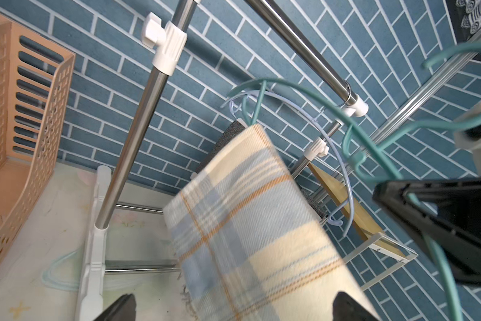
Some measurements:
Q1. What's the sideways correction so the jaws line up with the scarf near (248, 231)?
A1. 1.6cm right to line up with the scarf near (248, 231).

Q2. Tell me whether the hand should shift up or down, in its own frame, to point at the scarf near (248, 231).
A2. In the gripper frame, the vertical direction toward the scarf near (248, 231) is down.

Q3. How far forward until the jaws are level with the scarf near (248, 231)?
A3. 11.7cm more.

